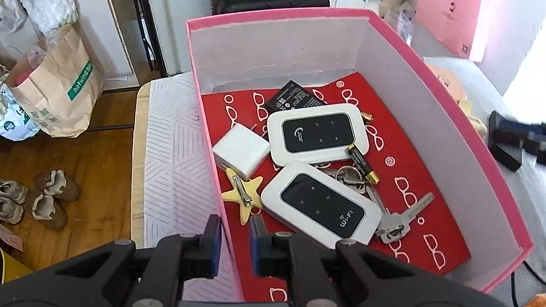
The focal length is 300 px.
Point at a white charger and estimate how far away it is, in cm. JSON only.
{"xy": [242, 149], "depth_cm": 26.7}
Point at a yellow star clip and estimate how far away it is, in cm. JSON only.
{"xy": [242, 194], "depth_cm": 24.7}
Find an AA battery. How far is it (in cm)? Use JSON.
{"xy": [363, 165], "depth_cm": 25.1}
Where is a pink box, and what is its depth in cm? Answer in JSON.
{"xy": [426, 73], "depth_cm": 22.0}
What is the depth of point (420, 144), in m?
0.250
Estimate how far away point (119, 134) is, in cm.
119.7
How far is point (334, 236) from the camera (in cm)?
21.1
